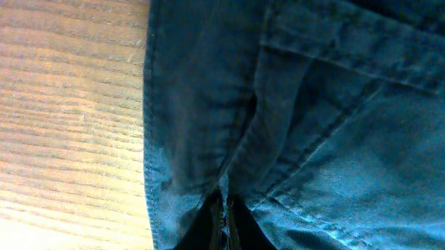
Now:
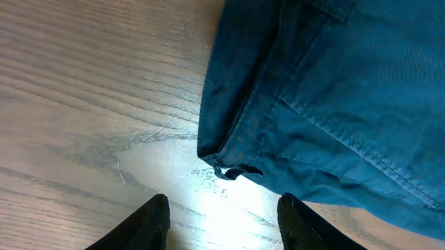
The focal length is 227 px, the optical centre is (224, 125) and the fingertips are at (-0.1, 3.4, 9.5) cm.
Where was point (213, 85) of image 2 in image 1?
[160, 176]
